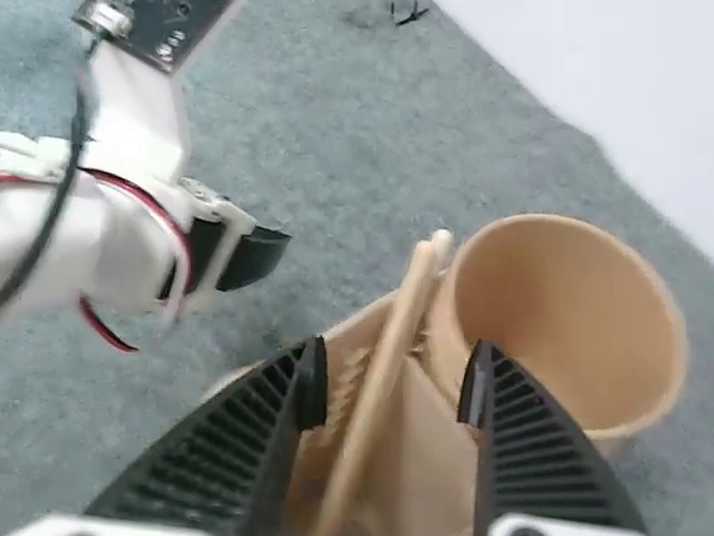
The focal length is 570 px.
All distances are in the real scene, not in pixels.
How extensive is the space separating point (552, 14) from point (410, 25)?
156 millimetres

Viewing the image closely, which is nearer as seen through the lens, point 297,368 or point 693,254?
point 297,368

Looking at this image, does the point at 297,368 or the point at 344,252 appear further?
the point at 344,252

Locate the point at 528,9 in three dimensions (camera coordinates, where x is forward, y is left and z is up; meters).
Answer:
(0.501, -0.151, 0.228)

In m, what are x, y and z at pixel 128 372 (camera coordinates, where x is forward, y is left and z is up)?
(0.331, 0.130, -0.059)

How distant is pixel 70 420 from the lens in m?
0.311

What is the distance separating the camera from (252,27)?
0.549 meters

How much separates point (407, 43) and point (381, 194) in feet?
0.667

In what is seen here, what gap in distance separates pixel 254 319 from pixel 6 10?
0.372 meters

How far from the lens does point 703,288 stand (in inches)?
16.86

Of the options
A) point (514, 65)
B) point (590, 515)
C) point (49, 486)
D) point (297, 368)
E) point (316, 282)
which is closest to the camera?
point (590, 515)

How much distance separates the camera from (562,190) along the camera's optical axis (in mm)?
483

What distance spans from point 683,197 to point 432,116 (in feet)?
0.700

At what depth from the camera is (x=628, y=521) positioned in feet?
0.262

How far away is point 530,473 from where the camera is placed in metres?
0.089

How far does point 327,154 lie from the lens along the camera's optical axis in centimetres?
47.1

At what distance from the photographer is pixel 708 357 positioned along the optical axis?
39.1 cm

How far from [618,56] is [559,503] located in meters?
0.452

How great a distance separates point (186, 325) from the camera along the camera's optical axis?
0.354 metres

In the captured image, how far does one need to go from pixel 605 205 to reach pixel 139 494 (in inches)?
18.30

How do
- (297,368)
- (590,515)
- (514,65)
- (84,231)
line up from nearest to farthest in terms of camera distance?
(590,515) → (297,368) → (84,231) → (514,65)

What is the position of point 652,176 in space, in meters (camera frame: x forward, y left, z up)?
(0.462, -0.238, 0.074)

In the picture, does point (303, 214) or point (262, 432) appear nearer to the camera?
point (262, 432)
